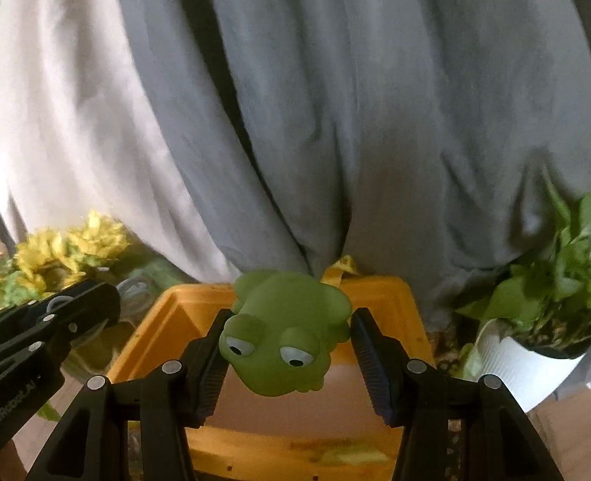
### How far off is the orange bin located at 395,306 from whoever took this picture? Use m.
around 0.261m

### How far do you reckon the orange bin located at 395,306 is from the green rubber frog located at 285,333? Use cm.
around 20.9cm

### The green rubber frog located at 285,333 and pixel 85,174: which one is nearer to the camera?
the green rubber frog located at 285,333

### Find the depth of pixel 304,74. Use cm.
around 22.2cm

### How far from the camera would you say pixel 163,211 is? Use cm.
around 34.3cm

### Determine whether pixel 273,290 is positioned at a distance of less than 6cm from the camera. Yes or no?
no

